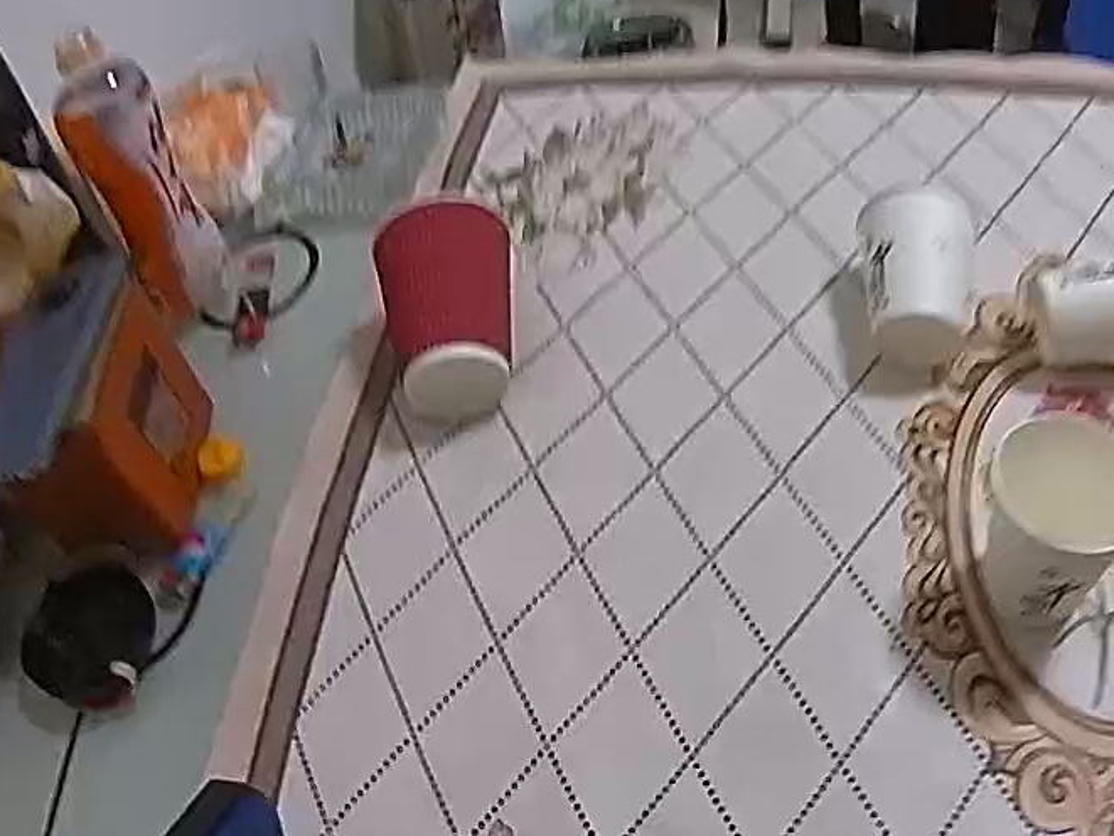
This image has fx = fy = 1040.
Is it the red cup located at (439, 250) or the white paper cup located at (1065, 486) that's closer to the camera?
white paper cup
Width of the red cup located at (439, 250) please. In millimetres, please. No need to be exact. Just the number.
76
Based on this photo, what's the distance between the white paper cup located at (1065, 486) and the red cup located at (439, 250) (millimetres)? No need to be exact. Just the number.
379
